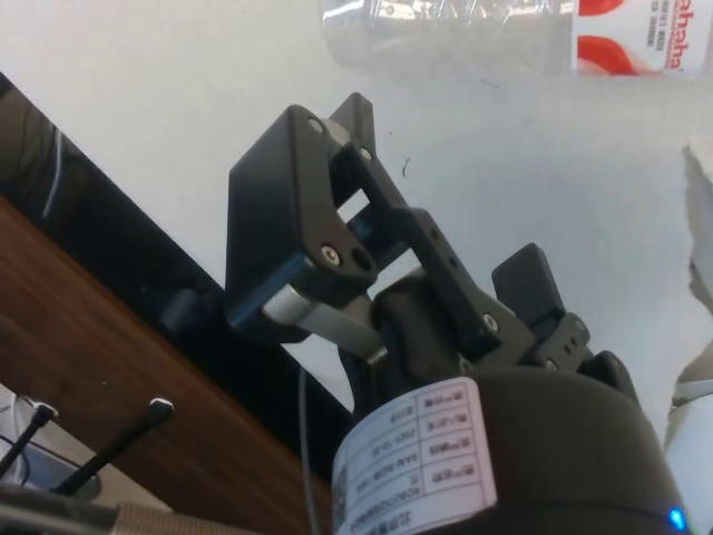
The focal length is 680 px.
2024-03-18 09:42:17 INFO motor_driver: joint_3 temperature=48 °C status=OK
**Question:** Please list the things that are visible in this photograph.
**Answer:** A black robotic gripper with a printed sticker, a clear plastic bottle, a pale surface, a brown wood-grain panel, and thin black rods are visible.

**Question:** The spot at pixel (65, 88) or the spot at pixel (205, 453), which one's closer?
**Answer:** The spot at pixel (65, 88)

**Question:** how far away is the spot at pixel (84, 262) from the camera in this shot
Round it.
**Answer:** Approx. 70 cm

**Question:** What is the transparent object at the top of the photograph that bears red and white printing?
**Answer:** It is a plastic bottle.

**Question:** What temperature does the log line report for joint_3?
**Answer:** 48 °C

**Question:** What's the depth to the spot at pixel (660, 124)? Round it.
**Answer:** Approx. 35 cm

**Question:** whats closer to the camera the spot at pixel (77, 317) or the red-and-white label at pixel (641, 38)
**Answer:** The red-and-white label at pixel (641, 38)

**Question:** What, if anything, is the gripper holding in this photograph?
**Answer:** Nothing

